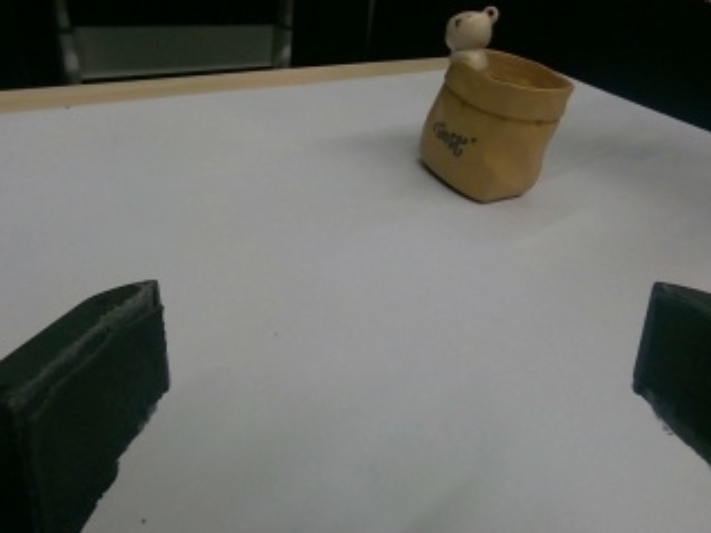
Q: Please compute the straight-line distance between the small tan pouch near column 494, row 127 and the surface at column 478, row 476. Tell me briefly.
A: About 202mm apart.
Q: What's the camera depth reading for the small tan pouch near column 494, row 127? Tell me briefly.
A: 288mm or so.
Q: Could you estimate how far the surface at column 576, row 471 is from the camera? Tell me briefly.
A: Close to 174mm.
Q: between the surface at column 176, row 447 and the surface at column 138, row 96 which is further from camera
Answer in a sentence.
A: It's the surface at column 138, row 96.
